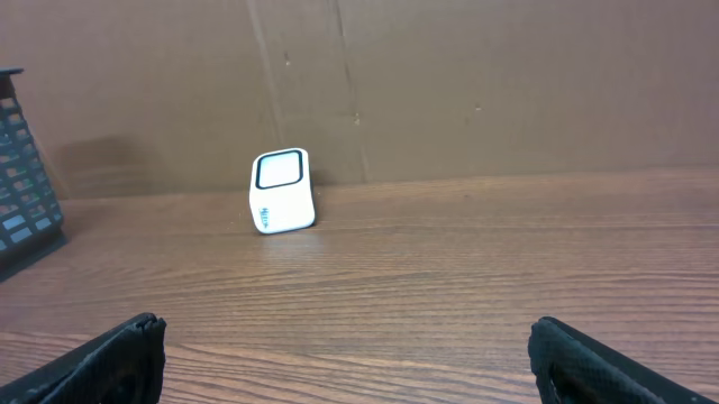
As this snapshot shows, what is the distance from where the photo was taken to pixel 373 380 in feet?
0.952

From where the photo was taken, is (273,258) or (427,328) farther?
(273,258)

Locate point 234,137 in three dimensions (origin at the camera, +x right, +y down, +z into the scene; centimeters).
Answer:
(-22.8, -11.8, 67.9)

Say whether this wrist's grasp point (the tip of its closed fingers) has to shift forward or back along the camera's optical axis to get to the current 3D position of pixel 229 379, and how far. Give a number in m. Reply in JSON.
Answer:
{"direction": "forward", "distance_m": 0.219}

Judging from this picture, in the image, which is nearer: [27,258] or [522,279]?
[522,279]

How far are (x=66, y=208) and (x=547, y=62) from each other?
3.207 ft

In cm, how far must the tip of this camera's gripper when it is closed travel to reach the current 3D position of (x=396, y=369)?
22.9

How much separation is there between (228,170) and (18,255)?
0.343 m

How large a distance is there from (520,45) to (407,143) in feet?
0.703

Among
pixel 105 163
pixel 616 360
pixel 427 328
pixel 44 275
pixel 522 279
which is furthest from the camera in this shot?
pixel 105 163

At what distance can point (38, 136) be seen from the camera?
801 mm

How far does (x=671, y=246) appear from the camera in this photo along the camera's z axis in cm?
37.6

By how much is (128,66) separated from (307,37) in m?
0.360

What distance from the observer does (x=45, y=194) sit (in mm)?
582

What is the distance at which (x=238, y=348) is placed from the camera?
344 millimetres

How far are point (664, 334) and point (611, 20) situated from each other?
39.8 centimetres

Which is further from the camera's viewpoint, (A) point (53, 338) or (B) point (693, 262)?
(A) point (53, 338)

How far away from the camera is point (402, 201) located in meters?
0.567

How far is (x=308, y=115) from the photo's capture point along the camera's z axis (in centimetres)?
62.5

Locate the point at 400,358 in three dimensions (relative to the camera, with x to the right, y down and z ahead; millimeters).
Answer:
(37, 133, 306)

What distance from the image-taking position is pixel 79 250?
1.928ft

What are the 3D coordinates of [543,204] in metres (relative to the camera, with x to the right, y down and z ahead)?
(0.253, 0.006, 0.490)

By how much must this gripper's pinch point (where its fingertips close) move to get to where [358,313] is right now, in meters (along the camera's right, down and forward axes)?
(0.003, 0.078, 0.267)

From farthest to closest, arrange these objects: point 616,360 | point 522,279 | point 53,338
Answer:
point 53,338 → point 522,279 → point 616,360

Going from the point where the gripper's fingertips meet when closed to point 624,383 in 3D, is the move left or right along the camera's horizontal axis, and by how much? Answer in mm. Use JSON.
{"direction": "right", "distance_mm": 49}

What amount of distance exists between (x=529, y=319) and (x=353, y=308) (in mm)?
164

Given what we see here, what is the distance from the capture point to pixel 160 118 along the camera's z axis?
27.64 inches
